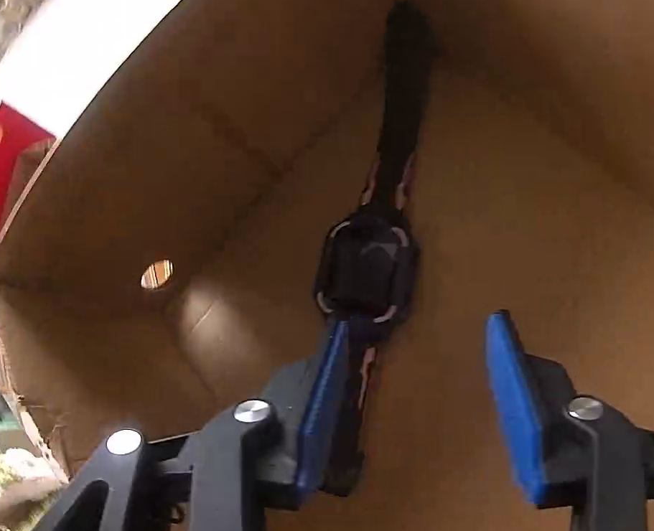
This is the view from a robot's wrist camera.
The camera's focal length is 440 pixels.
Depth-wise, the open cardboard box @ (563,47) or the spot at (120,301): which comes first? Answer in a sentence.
It looks like the open cardboard box @ (563,47) is nearer.
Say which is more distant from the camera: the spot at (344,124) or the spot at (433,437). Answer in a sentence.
The spot at (344,124) is further.
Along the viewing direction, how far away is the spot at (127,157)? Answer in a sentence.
That's 16.0cm.
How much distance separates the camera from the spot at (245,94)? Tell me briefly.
Estimated at 17.8cm.
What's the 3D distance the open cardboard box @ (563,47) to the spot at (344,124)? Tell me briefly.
Roughly 12.0cm in a straight line.
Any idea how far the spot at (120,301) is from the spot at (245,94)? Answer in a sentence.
The distance is about 11.9cm.
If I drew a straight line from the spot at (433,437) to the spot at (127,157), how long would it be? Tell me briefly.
About 17.0cm, straight-line.
